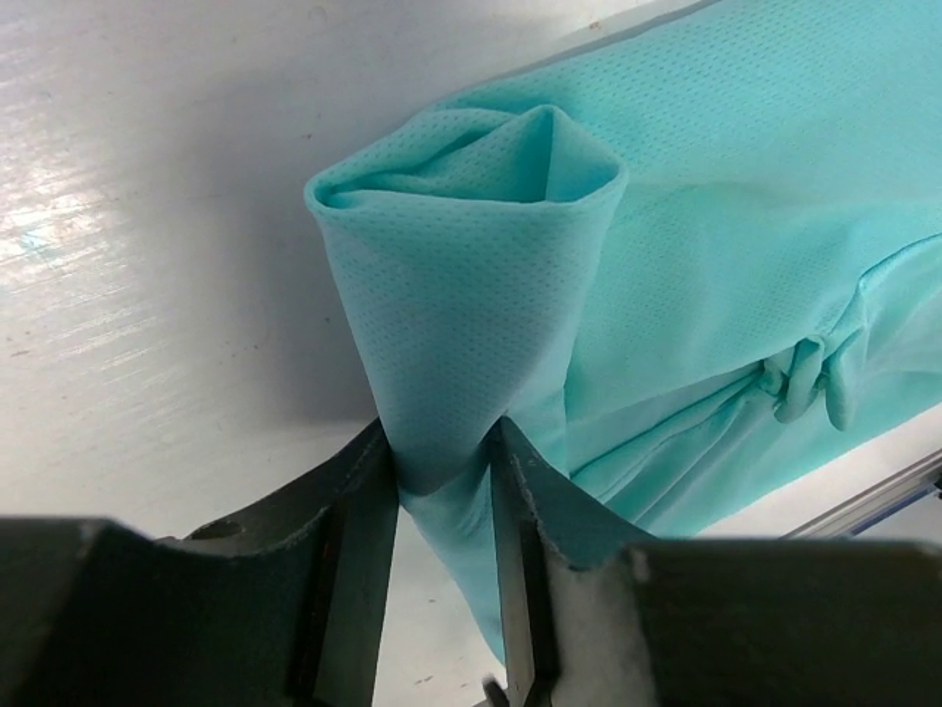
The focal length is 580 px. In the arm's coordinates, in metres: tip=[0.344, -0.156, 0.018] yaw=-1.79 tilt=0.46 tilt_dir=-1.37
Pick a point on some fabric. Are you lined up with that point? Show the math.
Fabric: at (655, 246)
Where the gripper would land: (445, 425)
Offset right in the picture ~ 0.060 m
Offset up in the picture ~ 0.037 m
Picture right, in the arm's axes = (cos(yaw), sin(yaw)) = (cos(-1.79), sin(-1.79)) = (-0.217, -0.976)
Picture up, in the arm's axes = (-sin(yaw), cos(yaw)) = (0.976, -0.217)
Move = offset right * picture right + offset up * picture up = 0.060 * (-0.217, -0.976) + 0.037 * (0.976, -0.217) = (0.023, -0.067) m
Goal = tip + move = (0.344, -0.156) + (0.023, -0.067) = (0.367, -0.223) m
Distance to move = sqrt(0.023**2 + (-0.067)**2) = 0.071 m
Lined up (within 0.02 m)? 0.071 >= 0.02, so no
